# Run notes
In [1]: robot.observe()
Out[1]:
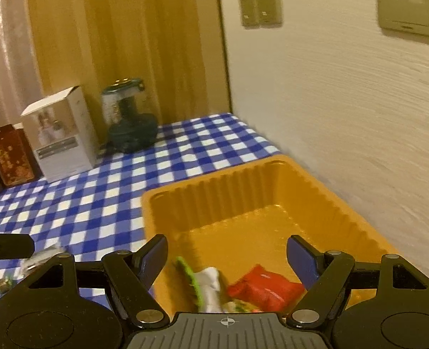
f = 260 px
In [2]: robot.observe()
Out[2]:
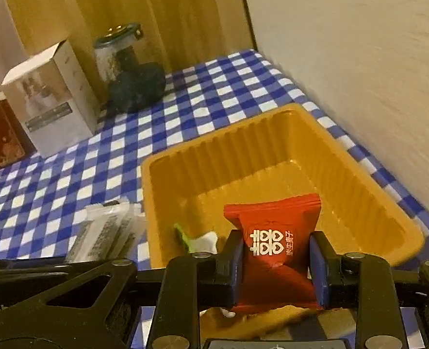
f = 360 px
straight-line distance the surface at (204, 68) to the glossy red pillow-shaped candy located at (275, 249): 714 mm
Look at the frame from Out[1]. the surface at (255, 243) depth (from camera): 325 mm
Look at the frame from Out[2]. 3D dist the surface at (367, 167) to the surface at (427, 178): 97 mm
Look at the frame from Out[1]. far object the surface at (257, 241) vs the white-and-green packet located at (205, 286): the surface at (257, 241)
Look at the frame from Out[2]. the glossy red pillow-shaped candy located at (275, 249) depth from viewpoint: 132 mm
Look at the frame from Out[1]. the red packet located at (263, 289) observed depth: 230 mm
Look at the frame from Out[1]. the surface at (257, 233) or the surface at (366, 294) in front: the surface at (366, 294)
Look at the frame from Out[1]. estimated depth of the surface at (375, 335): 44 mm
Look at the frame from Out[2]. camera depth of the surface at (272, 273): 128 mm
